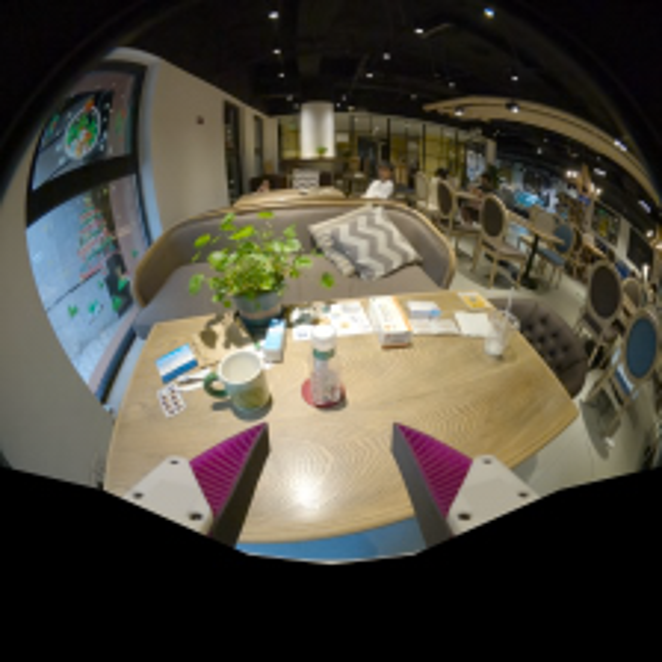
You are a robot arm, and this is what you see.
Operator: What's the distance to the surface at 166,143 from the camera position?
A: 66 cm
B: 125 cm
C: 235 cm
D: 443 cm
Robot: B
Operator: Tell me if the surface at 332,483 is nearer to the camera than 16 cm.
A: Yes
B: No
Robot: B
Operator: Check whether the distance from the camera to the surface at 240,403 exceeds 87 cm.
A: No
B: Yes
Robot: A
